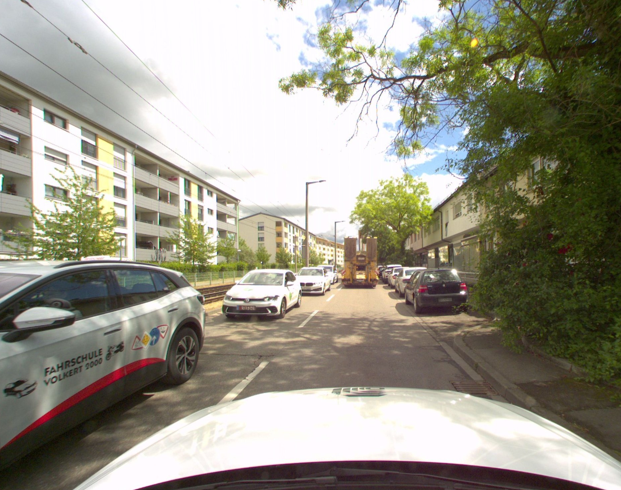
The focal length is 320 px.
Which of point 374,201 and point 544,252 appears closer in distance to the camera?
point 544,252

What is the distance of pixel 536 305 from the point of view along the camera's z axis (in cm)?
462

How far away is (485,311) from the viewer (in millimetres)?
5525

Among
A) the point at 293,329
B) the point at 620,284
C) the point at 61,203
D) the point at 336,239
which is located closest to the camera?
the point at 620,284

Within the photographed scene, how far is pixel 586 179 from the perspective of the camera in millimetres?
3902

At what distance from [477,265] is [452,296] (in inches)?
174

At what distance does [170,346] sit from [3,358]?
1932 mm

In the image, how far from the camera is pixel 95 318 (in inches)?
122

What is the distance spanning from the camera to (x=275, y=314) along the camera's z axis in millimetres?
9293

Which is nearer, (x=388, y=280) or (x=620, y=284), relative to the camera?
(x=620, y=284)

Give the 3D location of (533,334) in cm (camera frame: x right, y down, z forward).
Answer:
(342, 135, 446)

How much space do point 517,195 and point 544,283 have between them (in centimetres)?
145

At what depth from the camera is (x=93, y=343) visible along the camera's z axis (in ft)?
9.93

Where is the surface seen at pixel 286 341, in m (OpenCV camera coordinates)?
(-0.45, 1.94, 6.56)

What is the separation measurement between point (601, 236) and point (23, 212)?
31230mm

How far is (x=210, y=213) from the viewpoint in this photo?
51446mm

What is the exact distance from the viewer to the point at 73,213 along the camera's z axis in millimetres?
25291

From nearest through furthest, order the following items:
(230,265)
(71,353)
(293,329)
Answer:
(71,353)
(293,329)
(230,265)

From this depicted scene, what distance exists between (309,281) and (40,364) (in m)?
14.3

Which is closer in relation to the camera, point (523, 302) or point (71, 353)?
point (71, 353)

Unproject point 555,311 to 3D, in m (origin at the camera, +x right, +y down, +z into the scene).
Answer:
(3.60, 0.96, 4.25)

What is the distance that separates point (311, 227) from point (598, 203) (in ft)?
90.9

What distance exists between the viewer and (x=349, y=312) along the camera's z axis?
418 inches
